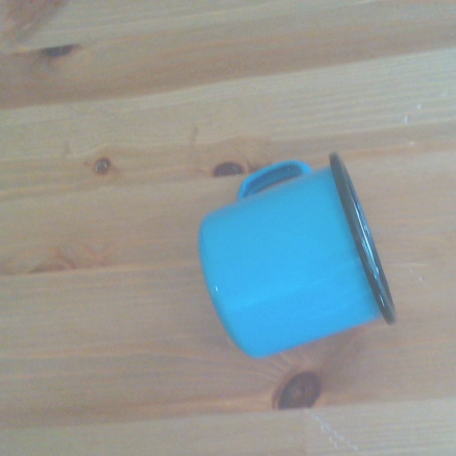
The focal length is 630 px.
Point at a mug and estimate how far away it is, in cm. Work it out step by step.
Location: (288, 261)
Edges: (205, 280), (370, 233)
Span in pixels = √((370 − 205)² + (280 − 233)²) = 172 px
Real span ≈ 8.2 cm
Distance from the camera = focal length × real span / span in pixels = 630 × 8.2 / 172 = 30.0 cm
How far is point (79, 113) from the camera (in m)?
0.399
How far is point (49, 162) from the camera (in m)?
0.398
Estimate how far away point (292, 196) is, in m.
0.302
